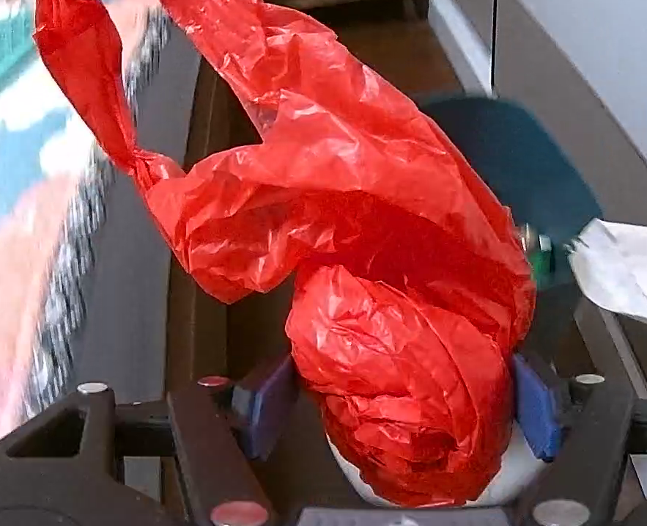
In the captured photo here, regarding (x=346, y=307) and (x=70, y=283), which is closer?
(x=346, y=307)

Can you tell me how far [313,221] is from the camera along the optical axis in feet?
0.41

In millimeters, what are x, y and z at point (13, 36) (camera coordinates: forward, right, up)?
(651, -461, 308)

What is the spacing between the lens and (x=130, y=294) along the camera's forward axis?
1.572ft

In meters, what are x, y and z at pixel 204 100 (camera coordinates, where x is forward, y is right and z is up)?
(0.841, -0.197, 0.255)

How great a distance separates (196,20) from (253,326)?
0.78 meters

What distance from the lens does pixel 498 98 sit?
1.484 feet

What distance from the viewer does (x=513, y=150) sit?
466 millimetres

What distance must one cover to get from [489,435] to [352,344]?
1.50 inches

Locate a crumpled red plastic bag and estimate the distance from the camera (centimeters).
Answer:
(334, 189), 11.4 centimeters

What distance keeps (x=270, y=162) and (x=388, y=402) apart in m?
0.06

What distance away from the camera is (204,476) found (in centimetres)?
7.2

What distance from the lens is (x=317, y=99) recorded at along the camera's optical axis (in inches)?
4.64

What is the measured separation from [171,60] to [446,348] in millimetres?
678

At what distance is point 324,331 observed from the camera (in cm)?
12.6

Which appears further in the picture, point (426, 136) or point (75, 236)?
point (75, 236)

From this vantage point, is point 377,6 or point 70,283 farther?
point 377,6

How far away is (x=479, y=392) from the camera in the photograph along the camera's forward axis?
0.382 feet
